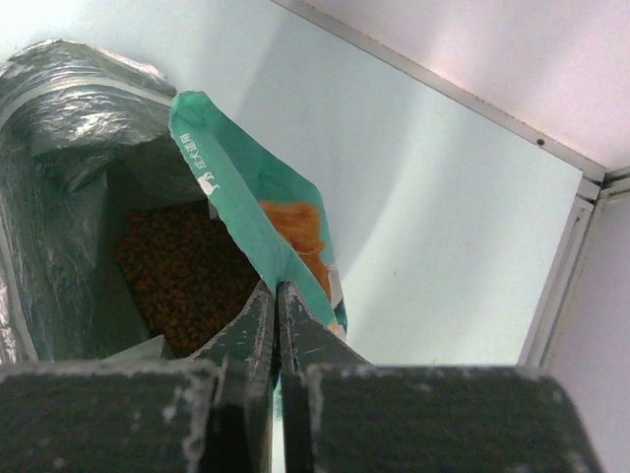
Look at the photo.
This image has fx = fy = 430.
Operator: Where along the depth axis is point (343, 344), counting from the camera? No need to be exact.
Robot: Approximately 90 mm.
Operator: Compute the depth of point (487, 140) in camera coordinates. No need to be exact.
Robot: Approximately 594 mm.
Operator: Work out how far point (336, 173) is from the camera's viewpoint. No need to be exact.
Robot: Approximately 537 mm.
Operator: Does point (41, 23) fall at a range of less than 200 mm from the camera?
Robot: Nope.
Operator: Please compute the straight-line distance between point (470, 41) and point (29, 25). No need to be exact.
Robot: Approximately 527 mm.
Operator: Need depth of point (470, 41) from the camera. No need to be exact.
Robot: Approximately 525 mm.
